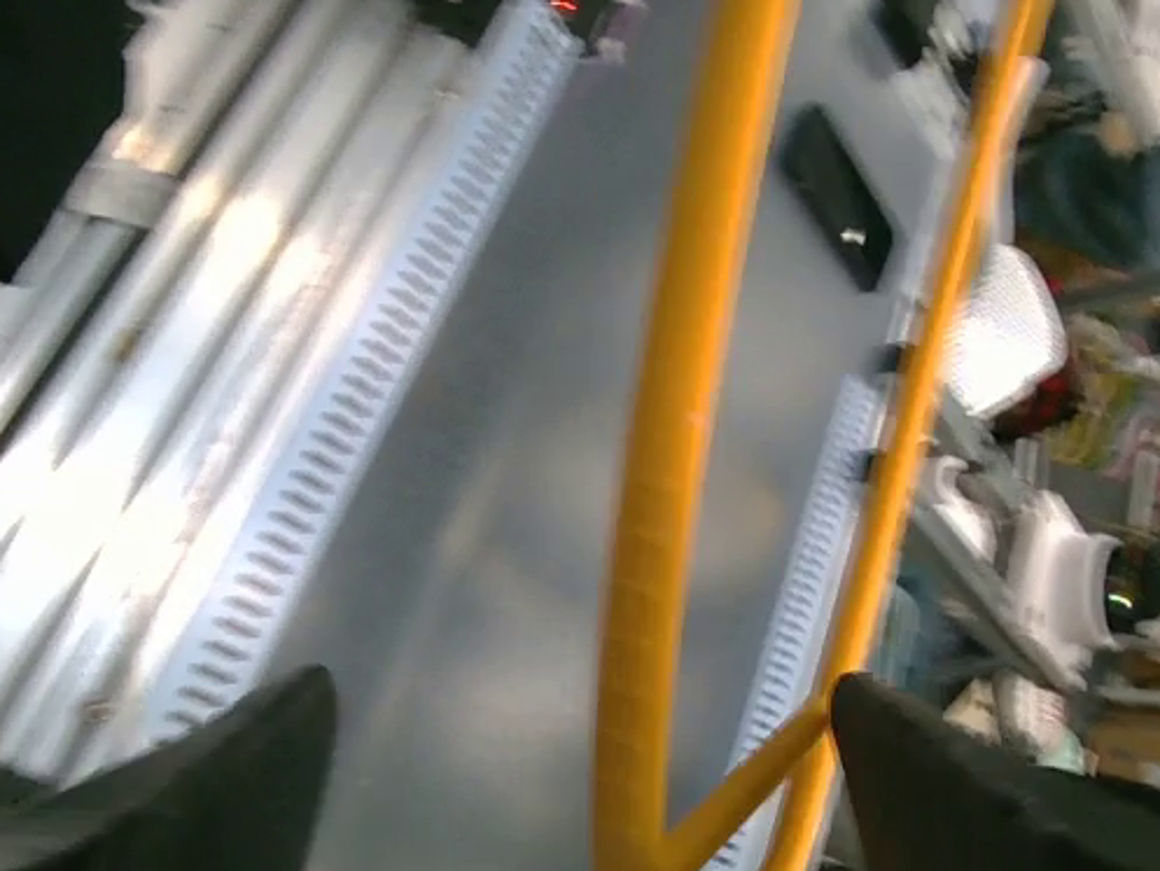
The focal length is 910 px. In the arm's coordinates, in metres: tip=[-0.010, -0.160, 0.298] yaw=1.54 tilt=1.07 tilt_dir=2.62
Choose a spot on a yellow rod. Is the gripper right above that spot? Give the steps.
Yellow rod: pixel (715, 197)
Going straight down, the gripper lands at: (125, 603)
Offset right in the image ≈ -0.021 m (as if seen from straight overhead; perspective puts the point's pixel right of the landing spot)
Offset up in the image ≈ 0.057 m
Image right, in the arm's axes = (cos(yaw), sin(yaw)) = (cos(1.54), sin(1.54)) = (0.031, 1.000)
Image up, in the arm's axes = (-sin(yaw), cos(yaw)) = (-1.000, 0.031)
Move = offset right × image right + offset up × image up = -0.021 × (0.031, 1.000) + 0.057 × (-1.000, 0.031) = (-0.058, -0.019) m
Goal = tip + move = (-0.010, -0.160) + (-0.058, -0.019) = (-0.068, -0.179) m
Length of the move = √((-0.058)² + (-0.019)²) = 0.061 m
Lined up (within 0.02 m)? 0.061 ≥ 0.02, so no
